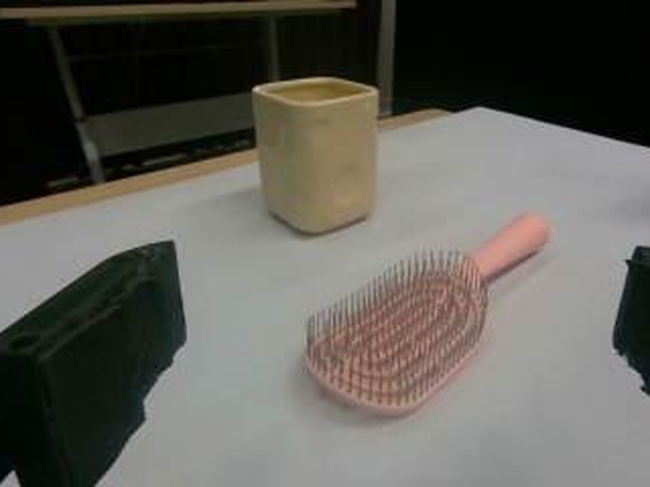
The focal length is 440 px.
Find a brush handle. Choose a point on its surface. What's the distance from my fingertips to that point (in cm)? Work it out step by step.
Where the fingertips would meet: at (395, 273), depth ≈ 11.4 cm
Brush handle: at (521, 238), depth ≈ 32.0 cm
Forward = object depth - fingertip depth = 32.0 - 11.4 = 20.6 cm
Right of the fingertips ≈ 10.9 cm
Down from the fingertips ≈ -1.2 cm
Distance = √(forward² + right² + down²) = √(20.6² + 10.9² + (-1.2)²) = 23.3 cm
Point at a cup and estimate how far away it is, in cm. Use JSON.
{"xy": [313, 112], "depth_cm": 31.1}
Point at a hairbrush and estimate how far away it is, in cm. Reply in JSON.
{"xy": [395, 337], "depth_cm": 25.1}
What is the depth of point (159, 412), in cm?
21.9
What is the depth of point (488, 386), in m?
0.236
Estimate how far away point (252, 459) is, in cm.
19.9
